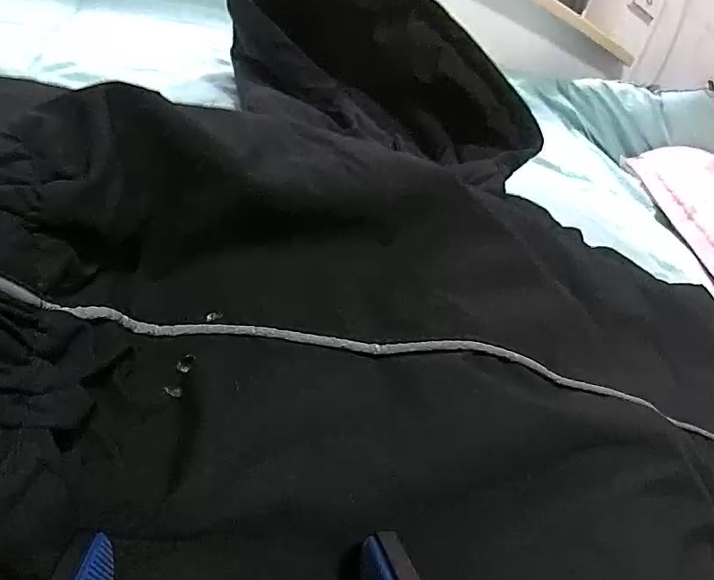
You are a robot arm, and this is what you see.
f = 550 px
The distance from the camera to pixel (569, 148) is 743 millimetres.
Pixel (75, 358) is at a depth of 117 millimetres.
When pixel (216, 471) and pixel (579, 54) are compared by camera distance, the farther is pixel (579, 54).
